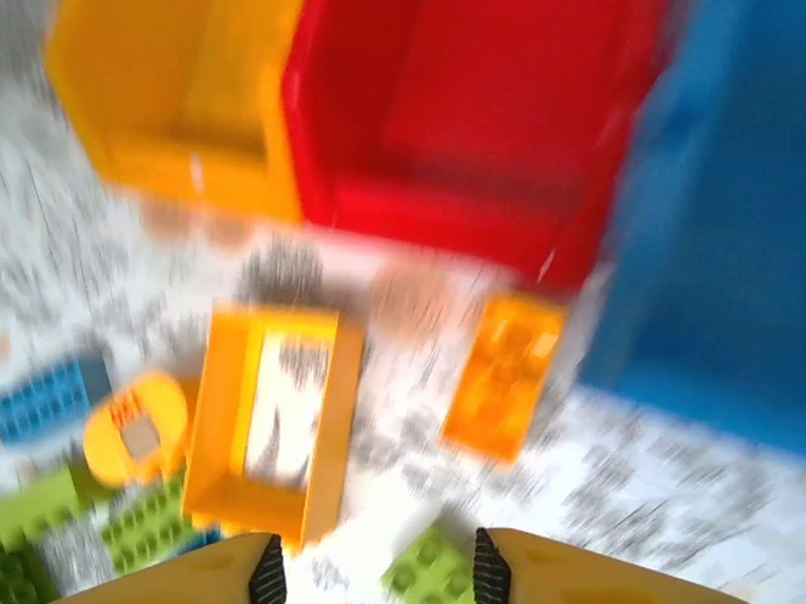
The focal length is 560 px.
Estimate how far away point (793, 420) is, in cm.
16.2
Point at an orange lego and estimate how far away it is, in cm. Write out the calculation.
Position in the image: (224, 497)
Opposite edges: (195, 414), (348, 436)
Size in the image = sqrt((348 - 195)^2 + (436 - 414)^2) = 155 px
Real size: about 7.1 cm
Distance = focal length * real size / size in the image = 560 * 7.1 / 155 = 25.7 cm
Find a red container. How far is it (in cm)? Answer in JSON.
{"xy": [457, 125], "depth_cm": 25.7}
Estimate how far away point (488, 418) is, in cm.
22.4
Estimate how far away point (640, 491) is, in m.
0.223
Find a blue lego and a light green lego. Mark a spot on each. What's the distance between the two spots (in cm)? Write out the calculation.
Blue lego: at (59, 397), depth: about 29.4 cm
Light green lego: at (17, 518), depth: about 28.0 cm
Difference across the image: about 6.2 cm
Depth difference = 29.4 - 28.0 = 1.4 cm
Total distance = sqrt(difference across the image^2 + depth difference^2) = sqrt(6.2^2 + 1.4^2) = 6.4 cm
